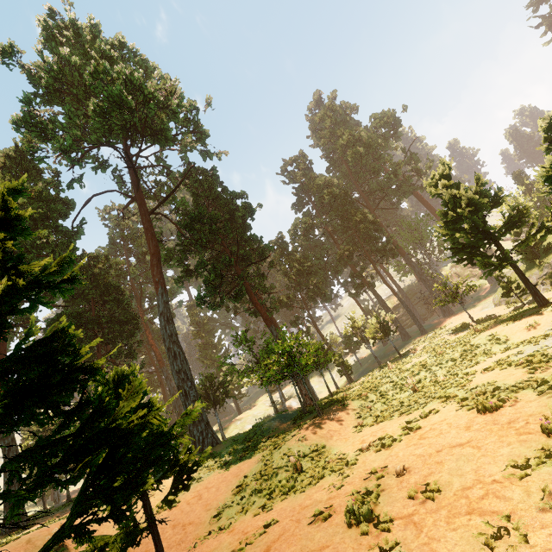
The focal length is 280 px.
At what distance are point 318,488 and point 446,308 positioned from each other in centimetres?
3754

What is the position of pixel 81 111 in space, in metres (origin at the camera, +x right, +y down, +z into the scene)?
(-19.52, -16.49, 27.70)

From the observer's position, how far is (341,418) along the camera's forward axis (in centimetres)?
1510

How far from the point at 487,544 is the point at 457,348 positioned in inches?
583

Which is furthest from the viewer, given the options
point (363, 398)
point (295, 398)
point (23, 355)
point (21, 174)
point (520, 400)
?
point (295, 398)

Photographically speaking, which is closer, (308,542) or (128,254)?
(308,542)

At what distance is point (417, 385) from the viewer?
15.9 metres

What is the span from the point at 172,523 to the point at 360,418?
32.1 ft

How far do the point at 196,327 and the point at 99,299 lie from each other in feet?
84.8

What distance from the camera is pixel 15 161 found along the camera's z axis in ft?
100

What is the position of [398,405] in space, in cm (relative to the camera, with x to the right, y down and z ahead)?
(623, 658, 1399)

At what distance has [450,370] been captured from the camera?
15.7m

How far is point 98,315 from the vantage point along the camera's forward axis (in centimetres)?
2967

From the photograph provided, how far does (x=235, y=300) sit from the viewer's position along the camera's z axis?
24578mm

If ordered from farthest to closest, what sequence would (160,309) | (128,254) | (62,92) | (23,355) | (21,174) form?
(128,254), (21,174), (62,92), (160,309), (23,355)

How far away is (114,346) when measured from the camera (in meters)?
30.4

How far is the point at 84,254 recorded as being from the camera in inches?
1275

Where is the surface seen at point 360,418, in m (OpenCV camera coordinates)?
(4.48, 7.61, 14.71)

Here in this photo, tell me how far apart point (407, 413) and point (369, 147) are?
142 ft

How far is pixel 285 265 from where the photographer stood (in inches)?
1656

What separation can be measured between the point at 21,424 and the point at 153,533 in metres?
5.05

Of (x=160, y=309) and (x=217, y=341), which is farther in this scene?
(x=217, y=341)

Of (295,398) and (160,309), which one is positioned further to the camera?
(295,398)
